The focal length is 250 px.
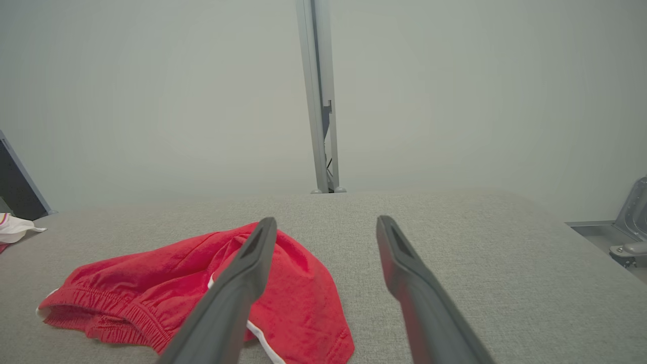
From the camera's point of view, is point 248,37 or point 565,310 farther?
point 248,37

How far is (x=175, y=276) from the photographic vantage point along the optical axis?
24.6 cm

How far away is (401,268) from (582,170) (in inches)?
39.16

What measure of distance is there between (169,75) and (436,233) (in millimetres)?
746

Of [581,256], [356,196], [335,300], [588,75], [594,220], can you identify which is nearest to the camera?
[335,300]

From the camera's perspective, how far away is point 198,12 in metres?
0.58

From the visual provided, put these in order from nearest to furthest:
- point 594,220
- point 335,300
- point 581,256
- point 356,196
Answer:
point 335,300 → point 581,256 → point 356,196 → point 594,220

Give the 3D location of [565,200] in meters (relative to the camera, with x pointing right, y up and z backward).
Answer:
(0.775, 0.010, -0.764)

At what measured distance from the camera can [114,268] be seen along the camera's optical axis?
234 mm

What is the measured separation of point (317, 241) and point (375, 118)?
0.48 m

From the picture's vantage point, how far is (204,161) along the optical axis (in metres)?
0.76

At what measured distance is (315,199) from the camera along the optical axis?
46.4cm

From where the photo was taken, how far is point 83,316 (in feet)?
0.77

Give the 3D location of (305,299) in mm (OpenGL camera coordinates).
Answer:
(-14, -75, -195)

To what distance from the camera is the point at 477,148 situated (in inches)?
27.89

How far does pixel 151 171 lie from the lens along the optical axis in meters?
0.78

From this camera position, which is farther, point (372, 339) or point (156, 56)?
point (156, 56)

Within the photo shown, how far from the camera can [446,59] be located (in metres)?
0.61

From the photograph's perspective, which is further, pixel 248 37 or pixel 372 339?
pixel 248 37

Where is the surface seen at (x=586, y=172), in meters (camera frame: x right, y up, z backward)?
(0.795, 0.095, -0.715)

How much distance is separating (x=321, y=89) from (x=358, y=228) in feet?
1.53

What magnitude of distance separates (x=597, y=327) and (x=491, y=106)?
24.16 inches

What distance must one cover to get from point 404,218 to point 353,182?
1.386 feet
